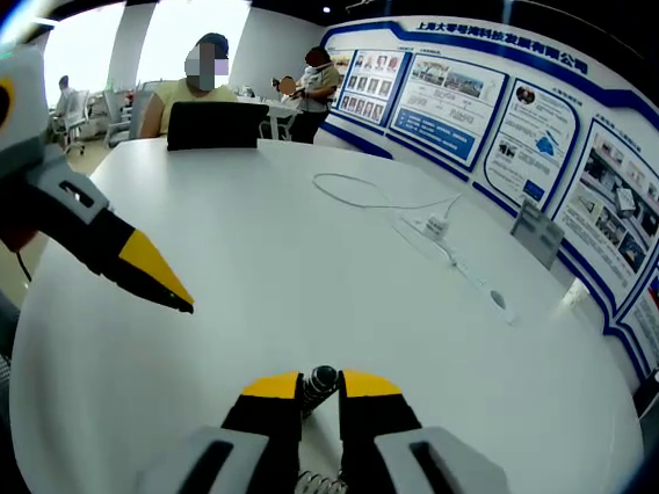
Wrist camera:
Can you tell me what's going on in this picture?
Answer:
Black and yellow gripper fingers hold a small dark object over a white table in an office, with people in the background and blue-and-white display panels along the wall.
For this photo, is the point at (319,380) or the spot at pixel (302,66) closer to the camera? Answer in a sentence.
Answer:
That's the point at (319,380).
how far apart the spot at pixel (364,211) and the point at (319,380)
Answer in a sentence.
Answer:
It comes to 13.8 inches.
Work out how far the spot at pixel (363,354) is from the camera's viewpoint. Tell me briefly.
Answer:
Roughly 7.2 inches.
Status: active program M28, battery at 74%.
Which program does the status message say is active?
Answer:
The active program is M28.
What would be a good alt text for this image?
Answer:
A robot gripper with yellow-banded fingers holds a small dark object above a white table in a bright office.
